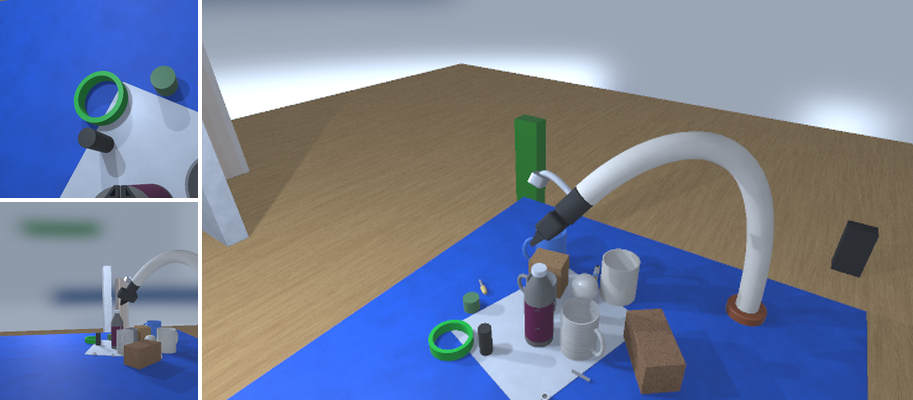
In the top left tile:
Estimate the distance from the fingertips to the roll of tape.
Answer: 30.3 centimeters
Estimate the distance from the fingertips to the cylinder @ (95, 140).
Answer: 18.9 centimeters
